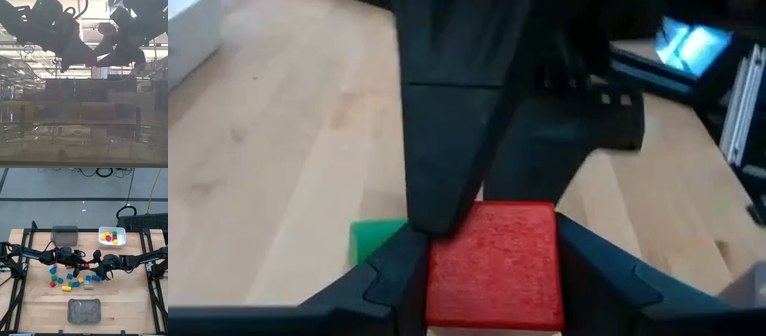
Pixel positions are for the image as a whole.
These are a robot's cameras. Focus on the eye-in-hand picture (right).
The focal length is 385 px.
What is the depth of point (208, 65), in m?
0.32
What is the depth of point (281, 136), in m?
0.29
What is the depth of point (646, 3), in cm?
12.2
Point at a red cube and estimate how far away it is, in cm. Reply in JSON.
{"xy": [496, 266], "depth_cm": 8.5}
